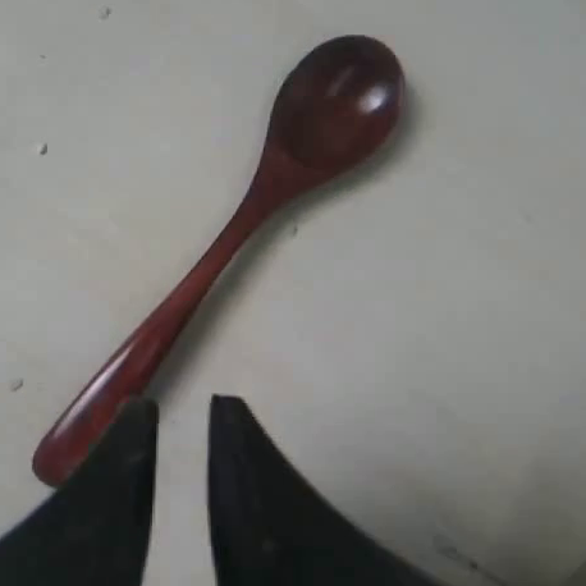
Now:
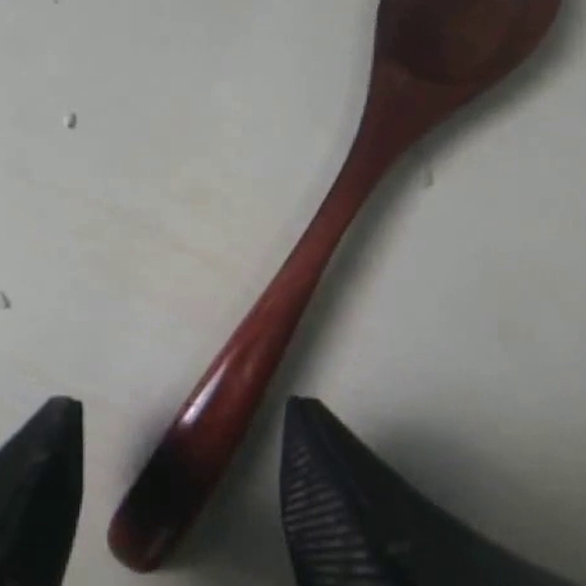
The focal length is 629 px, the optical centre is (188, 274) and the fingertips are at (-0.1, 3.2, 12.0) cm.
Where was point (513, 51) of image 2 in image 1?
[359, 152]
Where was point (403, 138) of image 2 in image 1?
[278, 200]
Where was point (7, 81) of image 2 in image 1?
out of view
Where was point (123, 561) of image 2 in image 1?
[42, 479]
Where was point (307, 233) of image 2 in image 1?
[205, 255]
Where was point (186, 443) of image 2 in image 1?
[96, 399]
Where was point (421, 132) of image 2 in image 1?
[290, 198]
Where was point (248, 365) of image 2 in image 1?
[150, 347]
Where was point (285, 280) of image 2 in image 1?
[186, 287]
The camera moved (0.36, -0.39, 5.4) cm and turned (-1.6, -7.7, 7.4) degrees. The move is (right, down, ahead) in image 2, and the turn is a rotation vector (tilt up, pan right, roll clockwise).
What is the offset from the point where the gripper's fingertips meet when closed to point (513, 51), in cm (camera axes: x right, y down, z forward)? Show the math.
Same point in image 1: (359, 152)
Lens distortion: small
With the camera's turn undone = (359, 152) rotated by (1.6, 7.7, -7.4) degrees = (435, 100)
Parallax in x = 435 - 513 = -78 px
Pixels from centre = 435 - 188 = 247 px
Depth = (focal length · move right - pixels from centre · move ahead) / parallax = (629 · 0.36 - 247 · 5.4) / (-78) = (226.44 - 1333.8) / (-78) = -1107.36 / (-78) = 14.2 cm
Right of the camera = (x - centre x) · depth / focal length = (513 - 188) · 14.2 / 629 = 7.3 cm
Down from the camera = (y - centre y) · depth / focal length = (51 - 274) · 14.2 / 629 = -5.0 cm
From the fingertips = (right, down, depth) - fingertips = (7.3, -5.0, 14.2) - (-0.1, 3.2, 12.0) = (7.4, -8.2, 2.2) cm
Between the fingers? no
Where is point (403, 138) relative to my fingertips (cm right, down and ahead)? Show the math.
Same point in image 1: (278, 200)
Lens distortion: small
With the camera's turn undone = (278, 200) rotated by (1.6, 7.7, -7.4) degrees = (355, 163)
Parallax in x = 355 - 403 = -48 px
Pixels from centre = 355 - 188 = 167 px
Depth = (focal length · move right - pixels from centre · move ahead) / parallax = (629 · 0.36 - 167 · 5.4) / (-48) = (226.44 - 901.8) / (-48) = -675.36 / (-48) = 14.1 cm
Right of the camera = (x - centre x) · depth / focal length = (403 - 188) · 14.1 / 629 = 4.8 cm
Down from the camera = (y - centre y) · depth / focal length = (138 - 274) · 14.1 / 629 = -3.0 cm
From the fingertips = (right, down, depth) - fingertips = (4.8, -3.0, 14.1) - (-0.1, 3.2, 12.0) = (4.9, -6.2, 2.1) cm
Between the fingers? no
